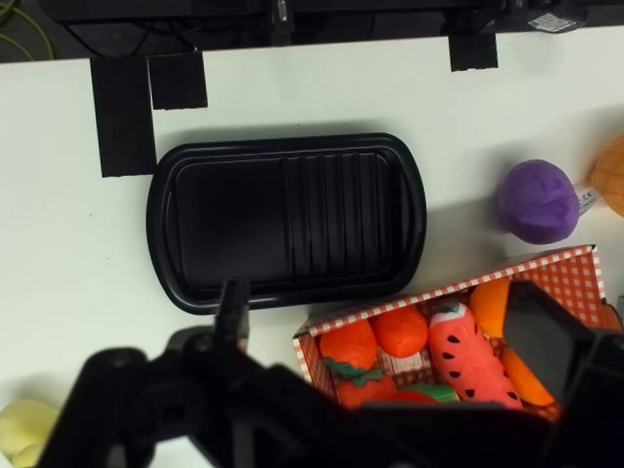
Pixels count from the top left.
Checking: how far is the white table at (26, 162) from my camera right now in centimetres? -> 41.2 centimeters
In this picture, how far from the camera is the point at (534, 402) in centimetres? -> 45.9 centimeters
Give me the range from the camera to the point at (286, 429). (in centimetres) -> 8.2 centimeters
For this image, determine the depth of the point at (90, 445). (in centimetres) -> 8.2 centimeters
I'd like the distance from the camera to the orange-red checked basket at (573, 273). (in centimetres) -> 44.5 centimeters
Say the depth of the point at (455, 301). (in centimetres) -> 46.8 centimeters
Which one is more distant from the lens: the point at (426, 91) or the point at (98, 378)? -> the point at (426, 91)
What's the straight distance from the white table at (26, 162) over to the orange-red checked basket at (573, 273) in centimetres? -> 50.1 centimeters
